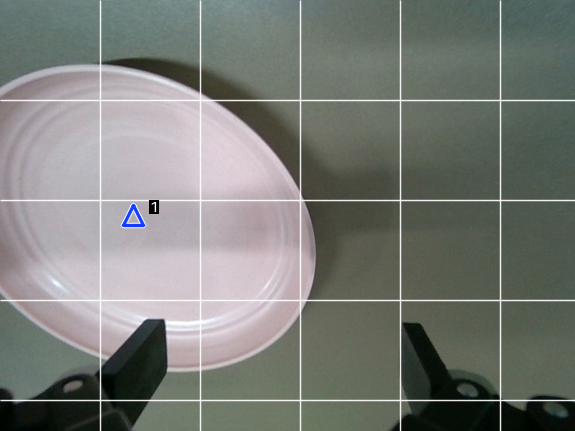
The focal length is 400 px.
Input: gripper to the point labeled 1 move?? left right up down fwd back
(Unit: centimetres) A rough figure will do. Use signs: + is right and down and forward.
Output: (-9, -4, +7)
